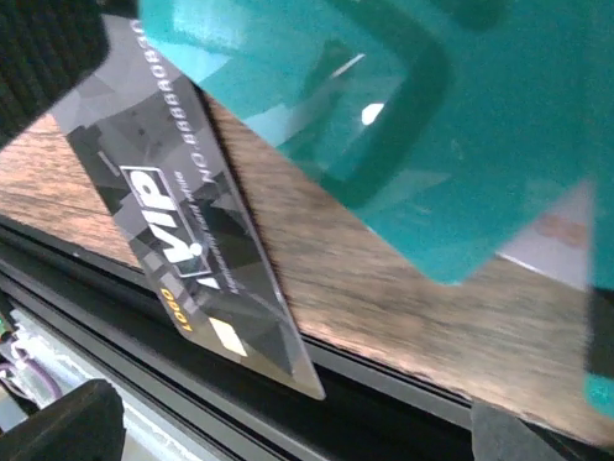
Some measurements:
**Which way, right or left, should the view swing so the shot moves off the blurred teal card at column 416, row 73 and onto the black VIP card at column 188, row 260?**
left

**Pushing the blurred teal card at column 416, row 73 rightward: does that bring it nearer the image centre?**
no

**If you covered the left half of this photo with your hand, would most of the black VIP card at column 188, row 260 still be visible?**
no

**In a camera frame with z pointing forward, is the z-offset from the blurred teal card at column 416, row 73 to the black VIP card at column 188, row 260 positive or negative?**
positive

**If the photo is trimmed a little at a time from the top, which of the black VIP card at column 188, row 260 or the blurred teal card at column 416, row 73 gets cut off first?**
the blurred teal card

